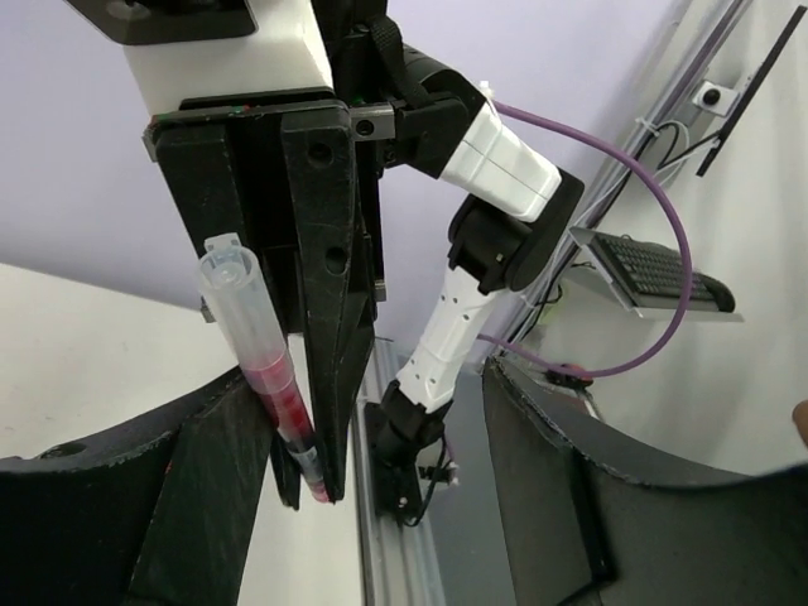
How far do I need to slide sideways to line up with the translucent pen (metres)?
left: 0.025 m
